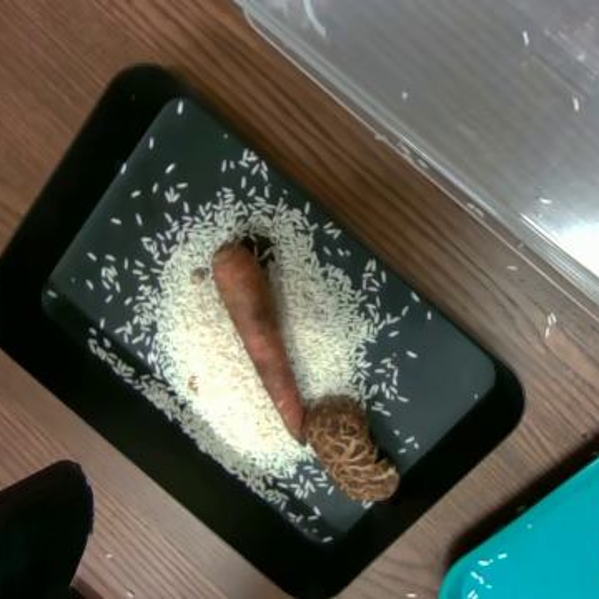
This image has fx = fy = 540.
what depth is the carrot stick at (235, 265) at
A) 296 millimetres
B) 87 millimetres
C) 160 millimetres
D) 547 millimetres

A

what depth is the black tray at (311, 546) at
A) 525 millimetres
B) 346 millimetres

B

What's the horizontal offset of the carrot stick at (235, 265) from the tool tip in this view?
A) 62 millimetres to the left
B) 62 millimetres to the right

A

